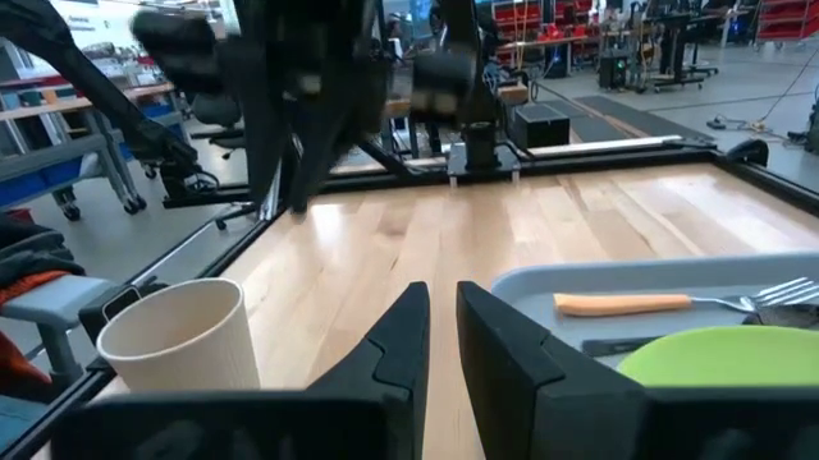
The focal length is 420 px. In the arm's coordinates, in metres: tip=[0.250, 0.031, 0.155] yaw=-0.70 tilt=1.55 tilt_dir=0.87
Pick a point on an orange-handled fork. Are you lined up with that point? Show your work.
Orange-handled fork: at (640, 303)
Where the gripper would land if lowered vertically: below the image
Gap right in the image ≈ 0.171 m
Gap up in the image ≈ 0.210 m
Image right, in the arm's axes = (cos(yaw), sin(yaw)) = (cos(-0.70), sin(-0.70)) = (0.765, -0.644)
Image up, in the arm's axes = (-sin(yaw), cos(yaw)) = (0.644, 0.765)
Move = gap right * image right + gap up * image up = 0.171 * (0.765, -0.644) + 0.210 * (0.644, 0.765) = (0.266, 0.051) m
Goal = tip + move = (0.250, 0.031) + (0.266, 0.051) = (0.516, 0.082) m
Length of the move = sqrt(0.266^2 + 0.051^2) = 0.271 m
Lined up (within 0.02 m)? 0.271 >= 0.02, so no
